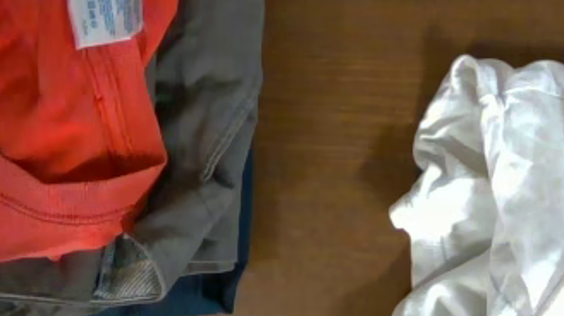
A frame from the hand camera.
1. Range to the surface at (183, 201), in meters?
It's 0.258 m away.
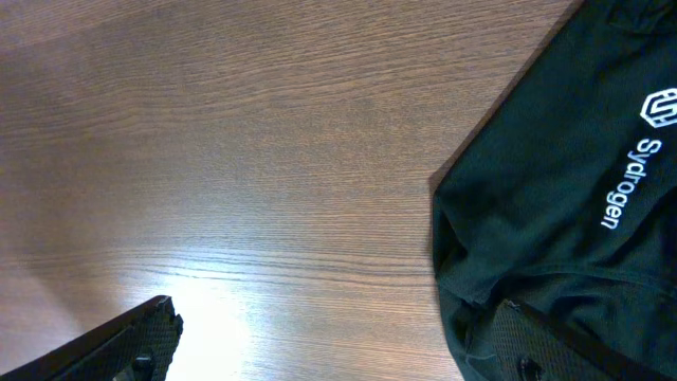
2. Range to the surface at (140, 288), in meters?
It's 0.412 m away.
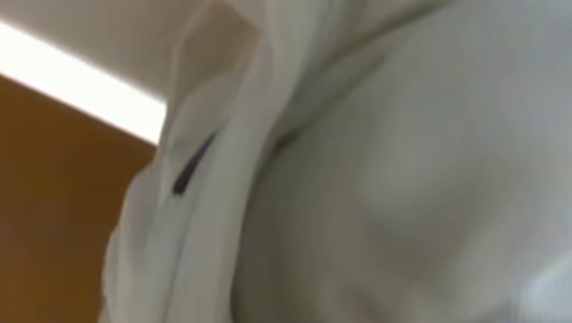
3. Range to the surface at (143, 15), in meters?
It's 0.353 m away.
